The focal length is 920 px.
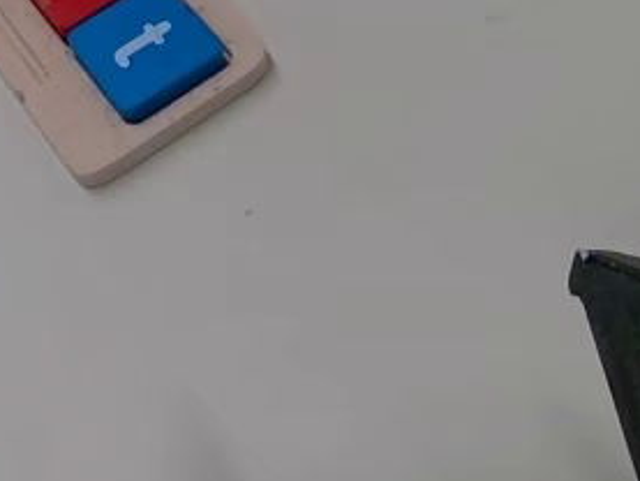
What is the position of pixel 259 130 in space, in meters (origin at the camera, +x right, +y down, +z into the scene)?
(-0.017, -0.031, 0.257)

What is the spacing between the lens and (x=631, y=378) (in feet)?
0.33

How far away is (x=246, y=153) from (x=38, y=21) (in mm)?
77

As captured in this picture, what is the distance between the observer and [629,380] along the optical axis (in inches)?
3.95

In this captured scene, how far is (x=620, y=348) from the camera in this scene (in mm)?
103

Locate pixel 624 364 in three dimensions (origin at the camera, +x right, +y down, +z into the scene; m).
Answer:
(0.031, 0.013, 0.101)

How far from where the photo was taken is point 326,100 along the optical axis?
0.26m

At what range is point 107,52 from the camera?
9.90 inches

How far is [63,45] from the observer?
0.854ft

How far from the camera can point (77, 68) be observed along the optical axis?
0.848 ft

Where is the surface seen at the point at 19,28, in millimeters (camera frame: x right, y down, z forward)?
(-91, -64, 264)

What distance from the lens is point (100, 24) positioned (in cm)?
25.5

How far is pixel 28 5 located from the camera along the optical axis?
26.7cm
